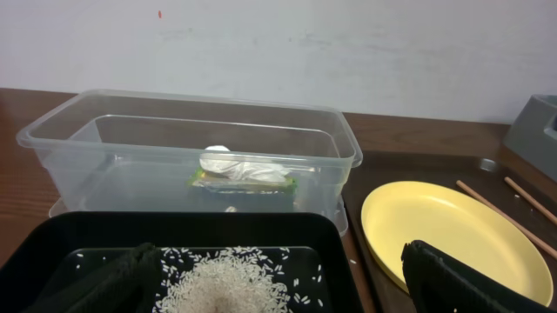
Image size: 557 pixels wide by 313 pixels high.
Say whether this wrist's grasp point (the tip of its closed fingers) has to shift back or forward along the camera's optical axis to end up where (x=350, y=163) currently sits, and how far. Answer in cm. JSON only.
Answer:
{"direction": "forward", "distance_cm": 16.9}

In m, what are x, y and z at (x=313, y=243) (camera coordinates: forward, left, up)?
(0.289, -0.033, -0.089)

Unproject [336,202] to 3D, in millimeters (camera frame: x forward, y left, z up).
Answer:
(303, -59, -48)

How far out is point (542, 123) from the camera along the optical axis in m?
0.483

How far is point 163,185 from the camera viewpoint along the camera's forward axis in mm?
276

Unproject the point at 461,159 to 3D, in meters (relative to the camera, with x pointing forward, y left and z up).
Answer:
(0.469, -0.302, -0.004)

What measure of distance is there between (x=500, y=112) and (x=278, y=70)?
1.673 feet

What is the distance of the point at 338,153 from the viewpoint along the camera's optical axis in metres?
0.317

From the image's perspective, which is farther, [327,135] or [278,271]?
[327,135]

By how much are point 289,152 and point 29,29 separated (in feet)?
1.744

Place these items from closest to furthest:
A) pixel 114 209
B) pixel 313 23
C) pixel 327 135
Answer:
pixel 114 209
pixel 327 135
pixel 313 23

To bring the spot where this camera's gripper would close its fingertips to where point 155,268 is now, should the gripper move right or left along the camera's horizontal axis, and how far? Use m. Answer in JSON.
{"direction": "left", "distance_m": 0.041}

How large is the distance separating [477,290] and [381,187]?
31.3cm

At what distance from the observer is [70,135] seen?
0.987ft

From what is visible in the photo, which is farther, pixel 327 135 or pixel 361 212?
pixel 327 135

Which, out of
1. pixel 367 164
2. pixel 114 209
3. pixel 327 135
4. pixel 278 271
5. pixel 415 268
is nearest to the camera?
pixel 415 268

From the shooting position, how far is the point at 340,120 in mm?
330

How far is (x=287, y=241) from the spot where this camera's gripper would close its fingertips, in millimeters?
201

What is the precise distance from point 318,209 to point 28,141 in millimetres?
272

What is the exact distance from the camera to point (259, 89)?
0.583 meters

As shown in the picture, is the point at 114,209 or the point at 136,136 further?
the point at 136,136

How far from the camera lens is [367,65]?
1.853 feet

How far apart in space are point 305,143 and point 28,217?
32.6cm

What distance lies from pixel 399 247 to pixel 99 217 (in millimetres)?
301

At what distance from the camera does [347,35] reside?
0.534 m

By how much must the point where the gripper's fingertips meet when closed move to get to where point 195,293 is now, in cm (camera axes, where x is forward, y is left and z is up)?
(14.4, 7.2, -8.2)

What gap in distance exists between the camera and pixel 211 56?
1.787 feet
